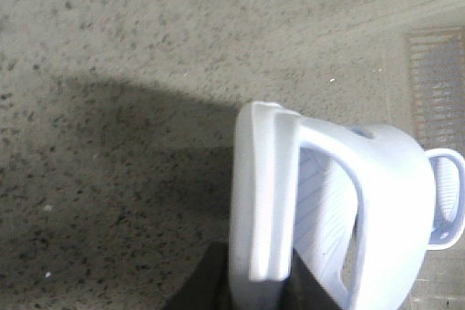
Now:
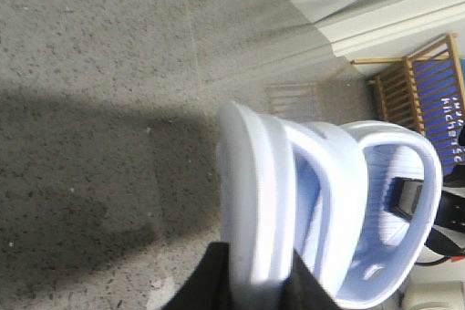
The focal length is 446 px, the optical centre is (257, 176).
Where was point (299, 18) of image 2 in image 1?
out of view
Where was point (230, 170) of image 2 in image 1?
moved
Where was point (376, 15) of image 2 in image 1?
out of view
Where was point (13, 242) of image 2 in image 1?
hidden
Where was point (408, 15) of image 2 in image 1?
out of view
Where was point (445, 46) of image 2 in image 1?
out of view
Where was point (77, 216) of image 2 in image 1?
hidden
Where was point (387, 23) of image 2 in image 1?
out of view
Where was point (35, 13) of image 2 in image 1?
out of view
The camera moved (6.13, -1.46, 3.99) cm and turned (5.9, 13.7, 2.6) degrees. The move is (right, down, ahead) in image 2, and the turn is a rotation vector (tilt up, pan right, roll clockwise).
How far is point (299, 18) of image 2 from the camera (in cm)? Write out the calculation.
Match in image 1: out of view, so can't triangulate
Depth by eye ≈ 84.1 cm
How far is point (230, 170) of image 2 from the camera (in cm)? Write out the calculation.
Match in image 1: it moved, so can't triangulate
Depth by eye ≈ 11.1 cm
